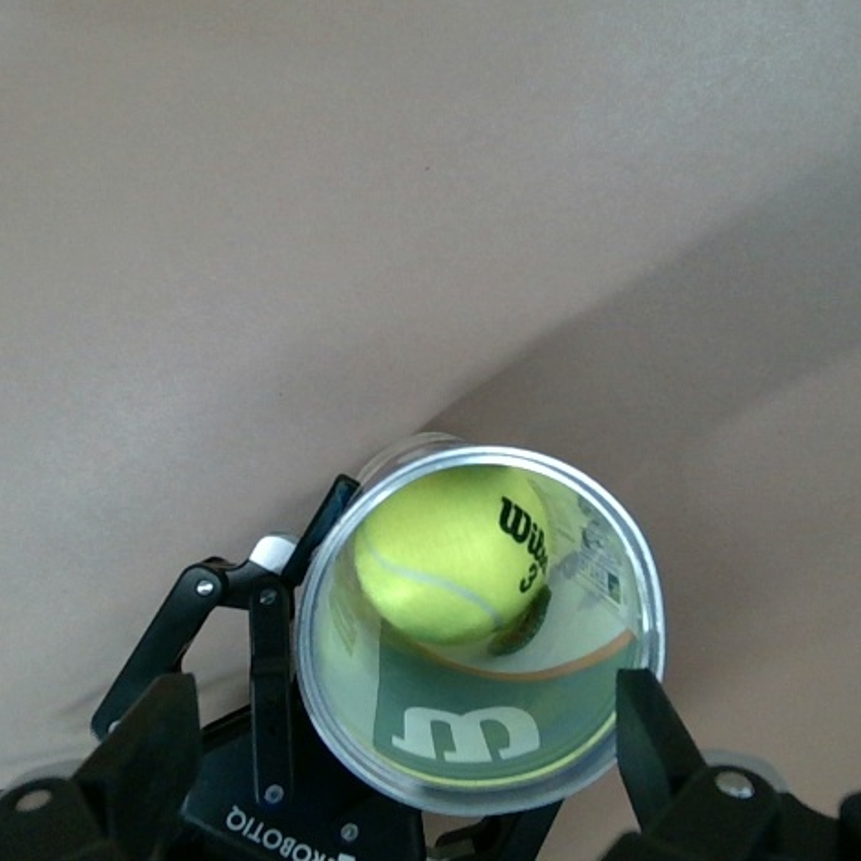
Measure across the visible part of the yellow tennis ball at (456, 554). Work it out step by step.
Physical size ≈ 5.7 cm
Opposite edges: (371, 601), (543, 507)
Size in pixels = sqrt((543 - 371)^2 + (601 - 507)^2) = 196 px
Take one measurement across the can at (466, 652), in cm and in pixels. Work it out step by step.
Physical size ≈ 9.2 cm
Opposite edges: (389, 796), (568, 466)
Size in pixels = sqrt((568 - 389)^2 + (796 - 466)^2) = 375 px
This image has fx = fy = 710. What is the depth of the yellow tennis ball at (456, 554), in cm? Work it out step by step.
Depth = focal length * physical size / size in pixels = 710 * 5.7 / 196 = 20.6 cm
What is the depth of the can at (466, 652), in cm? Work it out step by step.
Depth = focal length * physical size / size in pixels = 710 * 9.2 / 375 = 17.4 cm
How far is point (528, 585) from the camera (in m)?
0.21
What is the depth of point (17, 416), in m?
0.36
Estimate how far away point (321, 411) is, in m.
0.35
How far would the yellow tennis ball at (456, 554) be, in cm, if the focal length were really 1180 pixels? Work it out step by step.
Depth = focal length * physical size / size in pixels = 1180 * 5.7 / 196 = 34.3 cm
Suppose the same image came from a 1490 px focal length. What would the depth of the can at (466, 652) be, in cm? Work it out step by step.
Depth = focal length * physical size / size in pixels = 1490 * 9.2 / 375 = 36.6 cm
